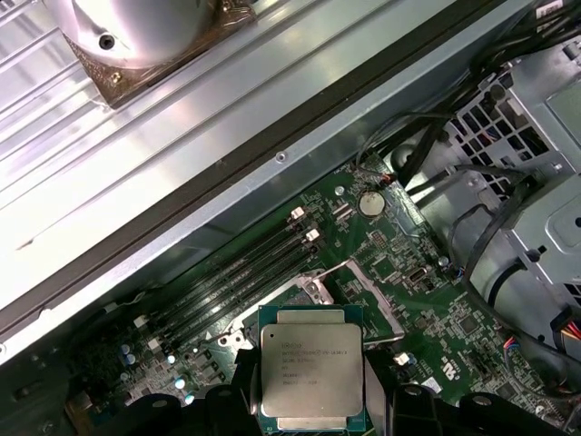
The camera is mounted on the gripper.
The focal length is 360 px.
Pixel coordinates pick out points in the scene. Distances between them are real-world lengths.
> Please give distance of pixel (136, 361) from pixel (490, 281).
29.8 centimeters
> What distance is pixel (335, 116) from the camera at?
14.9 centimeters
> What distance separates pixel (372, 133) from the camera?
25.8 centimeters
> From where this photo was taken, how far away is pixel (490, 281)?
29.6 centimeters
